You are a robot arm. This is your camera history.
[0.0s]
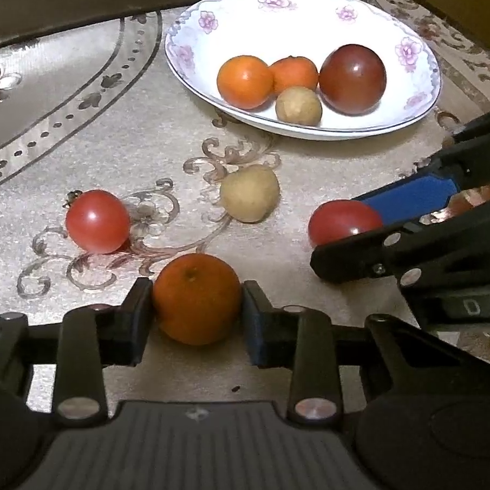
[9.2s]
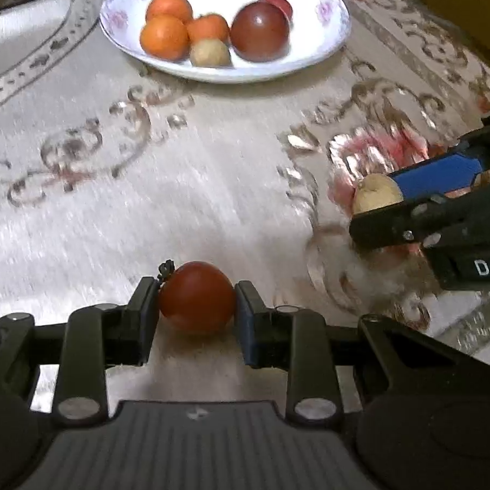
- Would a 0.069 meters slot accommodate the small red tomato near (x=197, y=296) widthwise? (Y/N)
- Y
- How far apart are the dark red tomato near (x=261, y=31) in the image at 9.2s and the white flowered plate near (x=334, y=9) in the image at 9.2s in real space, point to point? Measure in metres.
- The real-world distance between the dark red tomato near (x=261, y=31) in the image at 9.2s and the white flowered plate near (x=334, y=9) in the image at 9.2s is approximately 0.078 meters.
